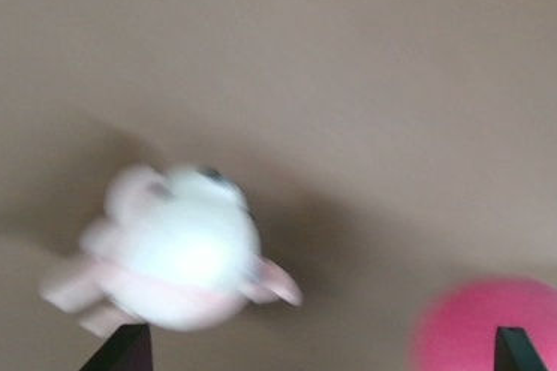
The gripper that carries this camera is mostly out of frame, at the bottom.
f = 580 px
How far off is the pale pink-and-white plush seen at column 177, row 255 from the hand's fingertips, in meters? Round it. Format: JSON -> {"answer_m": 0.23}
